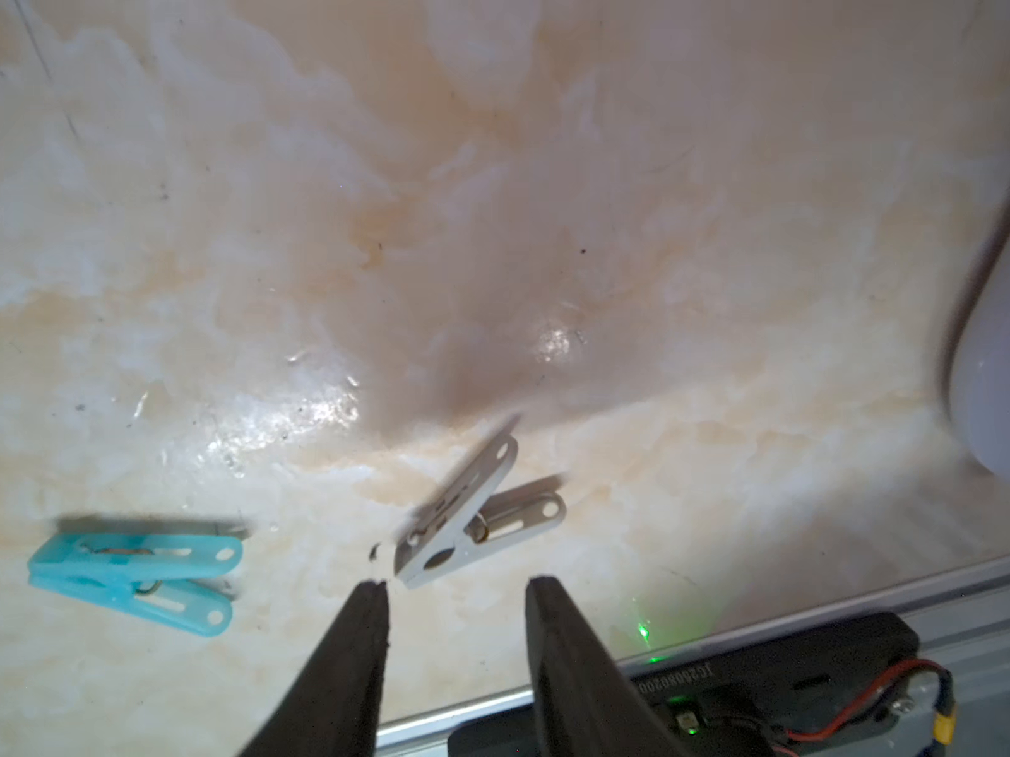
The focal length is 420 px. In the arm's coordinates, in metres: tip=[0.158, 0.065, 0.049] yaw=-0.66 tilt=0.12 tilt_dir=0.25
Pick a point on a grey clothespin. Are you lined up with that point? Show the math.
Grey clothespin: pixel (465, 518)
Going straight down, the gripper lands at: (441, 505)
Gap right in the image ≈ 0.008 m
Gap up in the image ≈ -0.002 m
Image right, in the arm's axes = (cos(yaw), sin(yaw)) = (cos(-0.66), sin(-0.66)) = (0.790, -0.613)
Image up, in the arm's axes = (-sin(yaw), cos(yaw)) = (0.613, 0.790)
Move = gap right × image right + gap up × image up = 0.008 × (0.790, -0.613) + (-0.002) × (0.613, 0.790) = (0.005, -0.006) m
New position = tip + move = (0.158, 0.065) + (0.005, -0.006) = (0.163, 0.059) m
Distance to move = √(0.005² + (-0.006)²) = 0.008 m
Lined up (within 0.02 m)? 0.008 < 0.02, so yes
